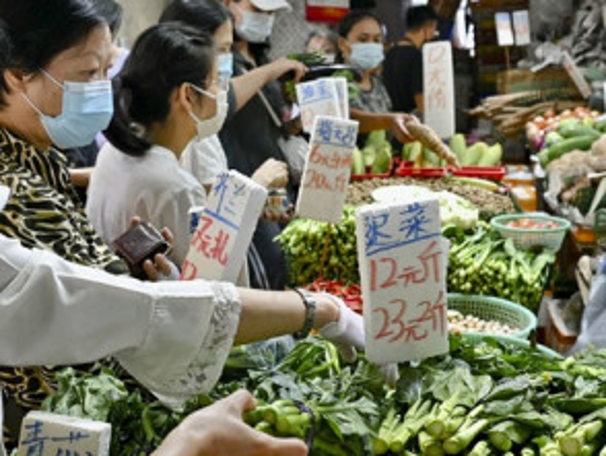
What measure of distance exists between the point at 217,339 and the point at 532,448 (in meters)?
0.71

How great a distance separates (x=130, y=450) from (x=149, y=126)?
5.27 ft

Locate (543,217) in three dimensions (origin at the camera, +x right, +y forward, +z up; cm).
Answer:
(135, 497, 6)

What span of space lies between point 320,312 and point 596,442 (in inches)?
29.4

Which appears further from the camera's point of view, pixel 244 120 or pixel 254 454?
pixel 244 120

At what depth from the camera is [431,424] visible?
1.82 metres

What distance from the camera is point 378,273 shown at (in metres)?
1.98

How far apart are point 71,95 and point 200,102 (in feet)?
2.35

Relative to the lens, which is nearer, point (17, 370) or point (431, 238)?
point (431, 238)

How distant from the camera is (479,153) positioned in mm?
7295

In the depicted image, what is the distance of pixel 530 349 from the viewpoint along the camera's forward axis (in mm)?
2428

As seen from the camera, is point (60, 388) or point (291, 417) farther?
point (60, 388)

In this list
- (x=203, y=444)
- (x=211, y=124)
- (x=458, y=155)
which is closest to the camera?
(x=203, y=444)

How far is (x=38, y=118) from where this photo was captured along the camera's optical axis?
8.71 ft

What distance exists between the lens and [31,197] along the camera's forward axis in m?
2.32

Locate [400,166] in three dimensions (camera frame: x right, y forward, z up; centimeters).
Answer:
(68, 623, 43)

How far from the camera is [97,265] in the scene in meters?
2.29

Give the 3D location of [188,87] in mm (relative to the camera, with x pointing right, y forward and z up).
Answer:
(-410, 3280, 502)

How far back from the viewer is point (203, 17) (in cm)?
441

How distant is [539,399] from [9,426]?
157 cm

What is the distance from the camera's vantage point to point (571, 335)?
16.6 feet

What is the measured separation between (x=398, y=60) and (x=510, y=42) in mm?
4016

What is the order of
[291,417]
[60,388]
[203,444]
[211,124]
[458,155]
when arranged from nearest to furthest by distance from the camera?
[203,444]
[291,417]
[60,388]
[211,124]
[458,155]
